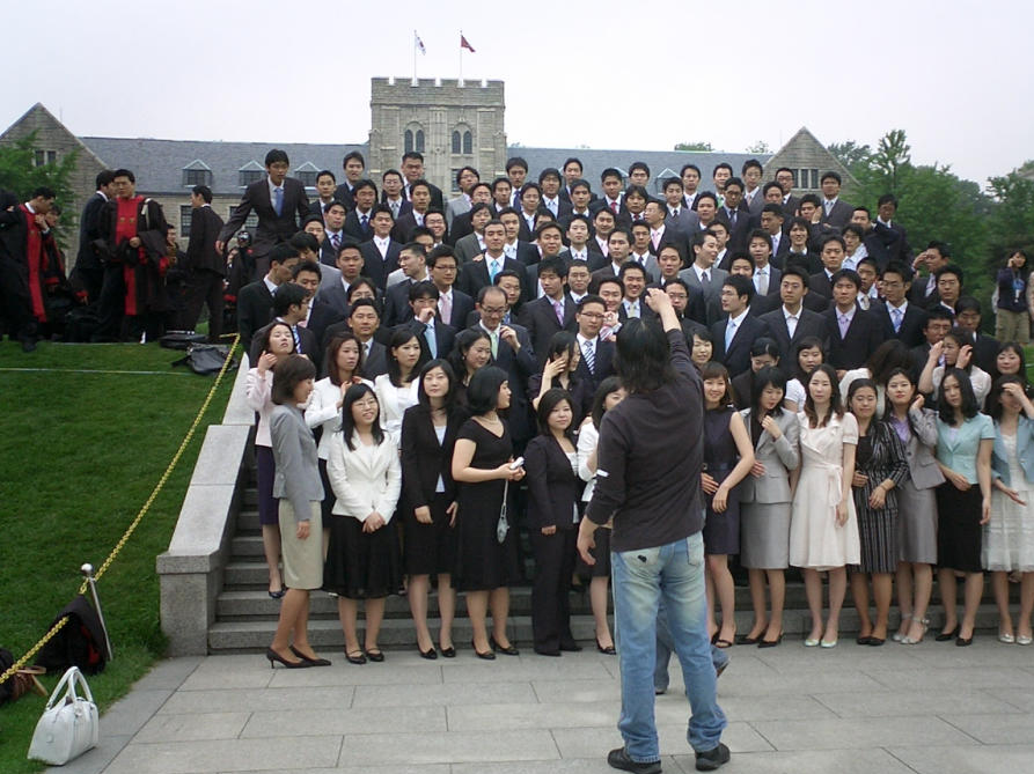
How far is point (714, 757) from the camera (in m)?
4.959
